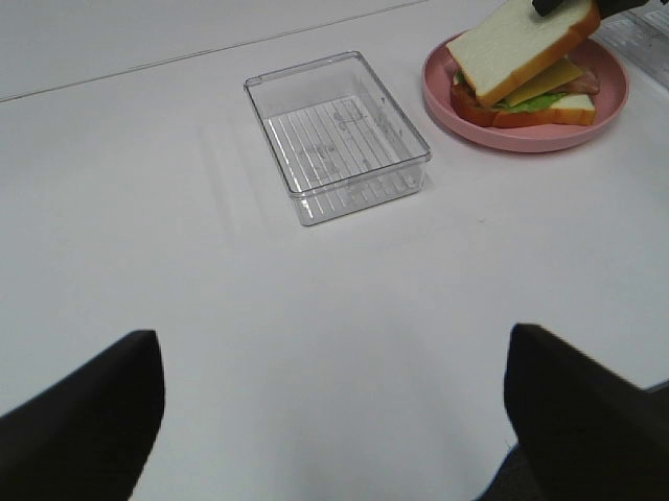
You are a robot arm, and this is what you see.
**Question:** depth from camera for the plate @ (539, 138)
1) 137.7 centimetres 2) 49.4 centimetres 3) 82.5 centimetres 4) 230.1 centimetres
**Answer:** 2

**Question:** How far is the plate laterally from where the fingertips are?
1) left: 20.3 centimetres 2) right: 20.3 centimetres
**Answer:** 2

